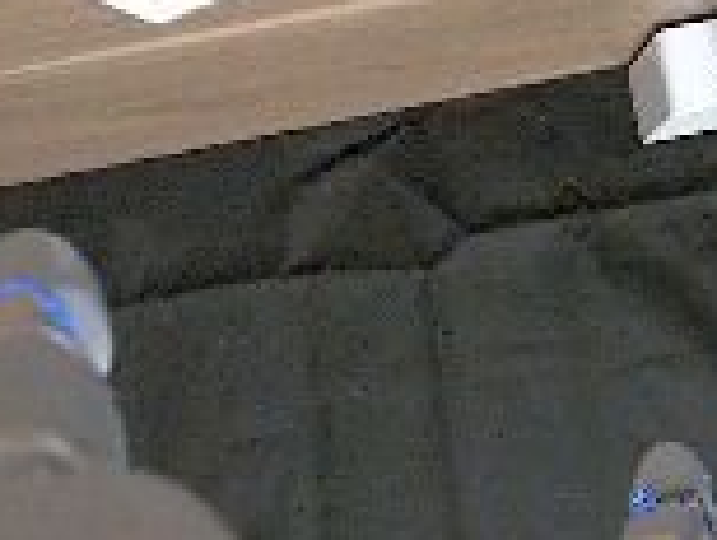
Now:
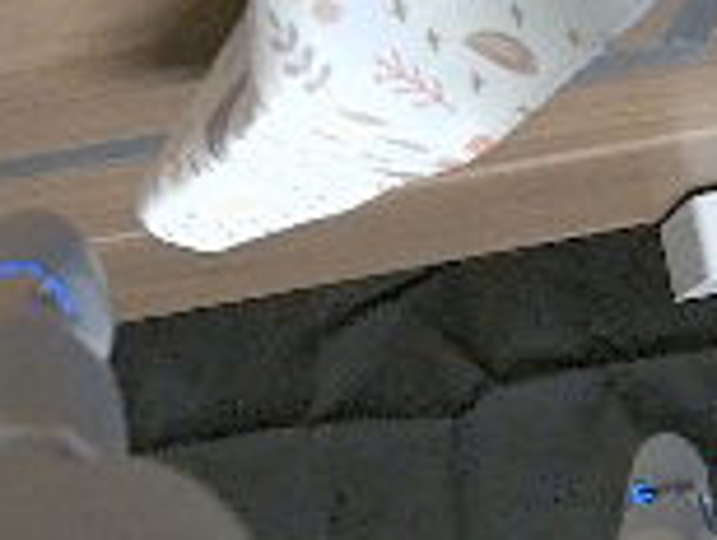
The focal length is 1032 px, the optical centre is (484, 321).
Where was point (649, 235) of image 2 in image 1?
[616, 76]
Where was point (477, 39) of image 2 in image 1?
out of view
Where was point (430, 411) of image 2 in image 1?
[402, 262]
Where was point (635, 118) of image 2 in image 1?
out of view
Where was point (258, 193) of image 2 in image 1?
out of view
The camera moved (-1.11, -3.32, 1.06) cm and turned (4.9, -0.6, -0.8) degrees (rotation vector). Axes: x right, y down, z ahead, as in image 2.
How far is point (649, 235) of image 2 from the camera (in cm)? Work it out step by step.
Match in image 1: (616, 76)
Lens distortion: small, but non-square pixels can throw off triangulation
Estimated depth ≈ 70.5 cm
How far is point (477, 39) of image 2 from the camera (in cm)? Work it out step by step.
Match in image 1: out of view, so can't triangulate
Estimated depth ≈ 18.5 cm
